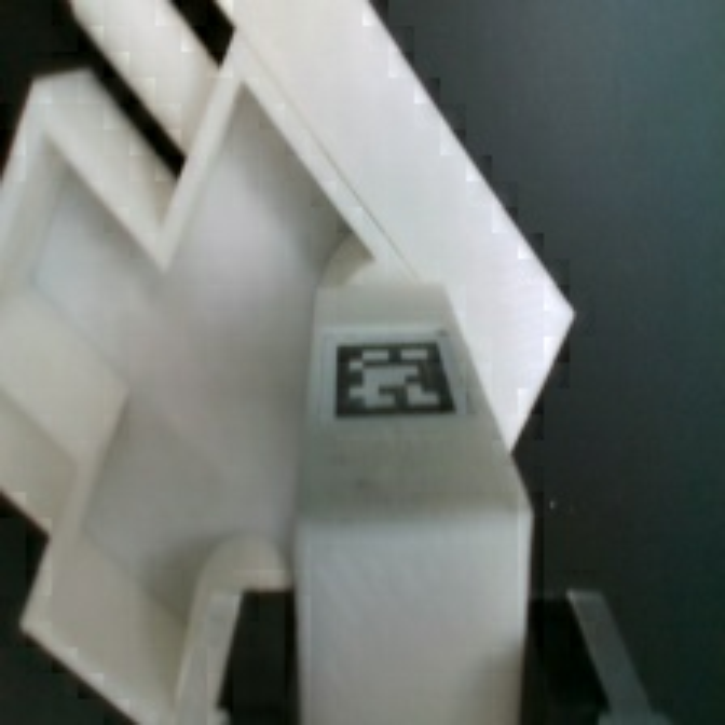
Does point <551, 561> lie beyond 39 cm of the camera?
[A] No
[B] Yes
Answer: A
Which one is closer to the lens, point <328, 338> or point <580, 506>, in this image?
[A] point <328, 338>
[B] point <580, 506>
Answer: A
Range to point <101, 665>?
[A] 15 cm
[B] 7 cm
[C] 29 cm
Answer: A
